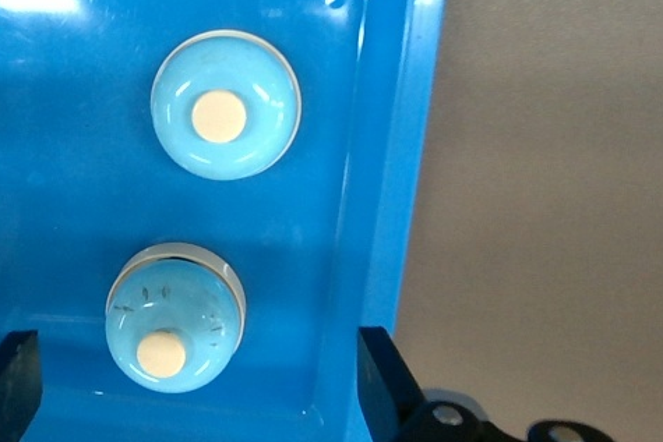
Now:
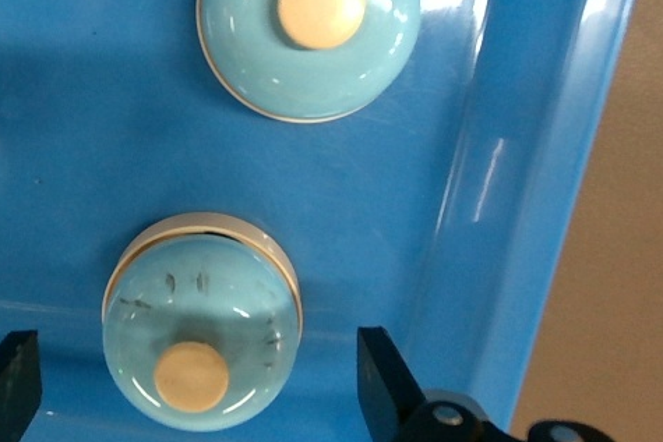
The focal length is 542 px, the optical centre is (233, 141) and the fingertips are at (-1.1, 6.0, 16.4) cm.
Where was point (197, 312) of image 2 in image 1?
[163, 312]
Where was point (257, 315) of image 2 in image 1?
[204, 312]
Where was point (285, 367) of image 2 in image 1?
[228, 345]
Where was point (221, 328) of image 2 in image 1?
[179, 321]
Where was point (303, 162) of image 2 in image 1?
[236, 202]
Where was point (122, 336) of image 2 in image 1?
[117, 331]
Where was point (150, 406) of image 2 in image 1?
[138, 376]
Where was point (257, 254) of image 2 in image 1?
[203, 270]
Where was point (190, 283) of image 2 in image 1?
[158, 293]
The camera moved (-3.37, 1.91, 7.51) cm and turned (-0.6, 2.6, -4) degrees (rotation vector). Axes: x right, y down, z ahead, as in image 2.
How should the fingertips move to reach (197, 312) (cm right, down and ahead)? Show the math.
Same point in image 1: (163, 312)
Lens distortion: small
With the camera's turn undone = (163, 312) rotated by (0.6, -2.6, 4) degrees = (126, 301)
Parallax in x = 126 - 197 = -71 px
Pixels from centre = 126 - 233 = -107 px
Depth = (focal length * move right - pixels from centre * move ahead) / parallax = (542 * (-3.37) - (-107) * 7.51) / (-71) = (-1826.54 - (-803.57)) / (-71) = -1022.97 / (-71) = 14.4 cm
Right of the camera = (x - centre x) * depth / focal length = (197 - 233) * 14.4 / 542 = -1.0 cm
Down from the camera = (y - centre y) * depth / focal length = (312 - 141) * 14.4 / 542 = 4.5 cm
Offset = (right, down, depth) - fingertips = (-1.0, 4.5, 14.4) - (-1.1, 6.0, 16.4) = (0.1, -1.5, -2.0) cm
Between the fingers? maybe
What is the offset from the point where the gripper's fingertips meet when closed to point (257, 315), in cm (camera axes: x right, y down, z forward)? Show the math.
Same point in image 1: (204, 312)
Lens distortion: small
With the camera's turn undone = (204, 312) rotated by (0.6, -2.6, 4) degrees = (168, 303)
Parallax in x = 168 - 257 = -89 px
Pixels from centre = 168 - 233 = -65 px
Depth = (focal length * move right - pixels from centre * move ahead) / parallax = (542 * (-3.37) - (-65) * 7.51) / (-89) = (-1826.54 - (-488.15)) / (-89) = -1338.39 / (-89) = 15.0 cm
Right of the camera = (x - centre x) * depth / focal length = (257 - 233) * 15.0 / 542 = 0.7 cm
Down from the camera = (y - centre y) * depth / focal length = (315 - 141) * 15.0 / 542 = 4.8 cm
Offset = (right, down, depth) - fingertips = (0.7, 4.8, 15.0) - (-1.1, 6.0, 16.4) = (1.8, -1.2, -1.4) cm
Between the fingers? maybe
